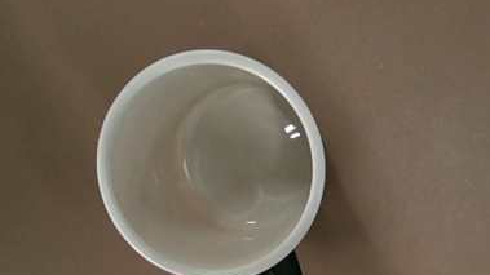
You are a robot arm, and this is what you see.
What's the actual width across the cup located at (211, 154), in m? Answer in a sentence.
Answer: The real width of the cup located at (211, 154) is roughly 0.102 m.
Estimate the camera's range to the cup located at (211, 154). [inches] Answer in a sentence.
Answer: Looking through the camera, the cup located at (211, 154) is about 11.5 in away.
